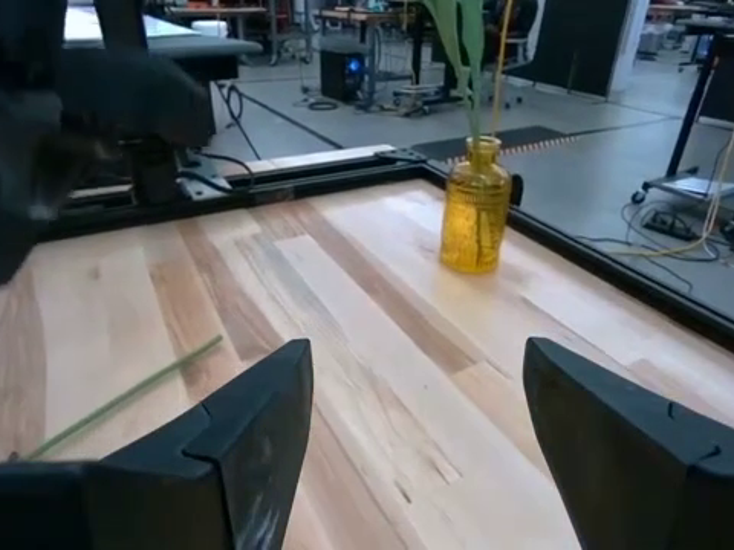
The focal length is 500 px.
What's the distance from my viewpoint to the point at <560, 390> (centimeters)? 8.6 cm
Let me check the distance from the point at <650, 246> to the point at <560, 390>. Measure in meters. 2.712 m
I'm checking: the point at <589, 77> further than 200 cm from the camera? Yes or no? yes
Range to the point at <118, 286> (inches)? 18.3 in
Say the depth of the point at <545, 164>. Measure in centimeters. 350.3 cm
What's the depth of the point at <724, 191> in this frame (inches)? 104.4 in
